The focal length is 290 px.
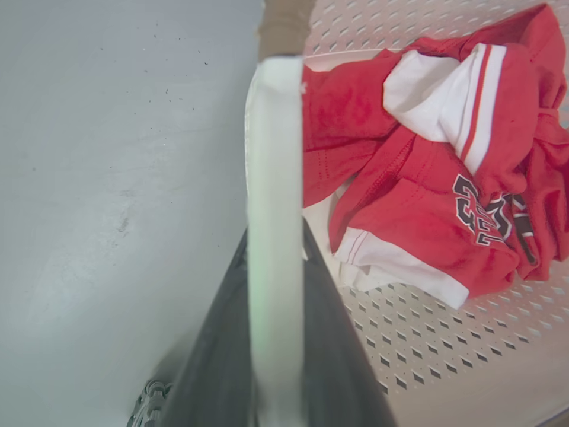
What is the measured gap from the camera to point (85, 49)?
31.9 cm

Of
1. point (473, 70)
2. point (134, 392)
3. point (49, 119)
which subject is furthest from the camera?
point (134, 392)

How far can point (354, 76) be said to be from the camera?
21.8cm

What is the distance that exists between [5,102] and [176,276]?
0.939 ft

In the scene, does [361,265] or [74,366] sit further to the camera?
[74,366]

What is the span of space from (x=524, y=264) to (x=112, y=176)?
42.7 cm

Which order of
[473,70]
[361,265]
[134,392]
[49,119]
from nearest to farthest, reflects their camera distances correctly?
[473,70] < [361,265] < [49,119] < [134,392]

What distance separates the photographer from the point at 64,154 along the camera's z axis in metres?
0.341

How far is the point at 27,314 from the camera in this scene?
1.228ft

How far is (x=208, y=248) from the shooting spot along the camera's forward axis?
394 millimetres

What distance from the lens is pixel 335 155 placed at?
231 mm

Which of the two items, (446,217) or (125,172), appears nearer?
(446,217)

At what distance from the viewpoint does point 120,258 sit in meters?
0.378

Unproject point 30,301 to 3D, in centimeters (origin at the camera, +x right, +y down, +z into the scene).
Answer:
(-33.1, 11.5, 37.2)

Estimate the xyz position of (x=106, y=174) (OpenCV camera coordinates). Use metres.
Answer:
(-0.217, -0.048, 0.353)

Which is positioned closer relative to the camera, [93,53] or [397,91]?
[397,91]

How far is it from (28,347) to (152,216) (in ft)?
0.832

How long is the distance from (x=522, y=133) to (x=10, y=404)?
67.9cm

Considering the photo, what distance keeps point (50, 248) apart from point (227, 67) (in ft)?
1.034

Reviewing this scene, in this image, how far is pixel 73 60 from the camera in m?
0.320

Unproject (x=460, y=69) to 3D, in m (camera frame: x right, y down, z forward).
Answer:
(0.121, -0.099, 0.192)

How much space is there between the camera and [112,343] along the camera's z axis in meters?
0.406

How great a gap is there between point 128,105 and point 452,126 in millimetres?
341
